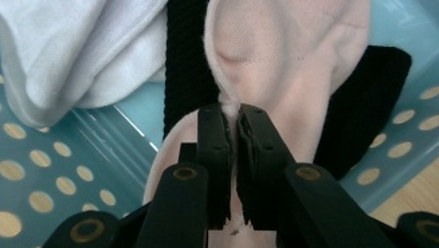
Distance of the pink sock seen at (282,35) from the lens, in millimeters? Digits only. 105
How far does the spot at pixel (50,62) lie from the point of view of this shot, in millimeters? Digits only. 111
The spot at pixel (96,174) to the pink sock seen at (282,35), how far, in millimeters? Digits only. 103
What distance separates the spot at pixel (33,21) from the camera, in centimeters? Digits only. 11.8
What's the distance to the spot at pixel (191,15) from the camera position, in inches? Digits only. 4.1
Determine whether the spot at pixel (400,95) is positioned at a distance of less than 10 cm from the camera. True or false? false
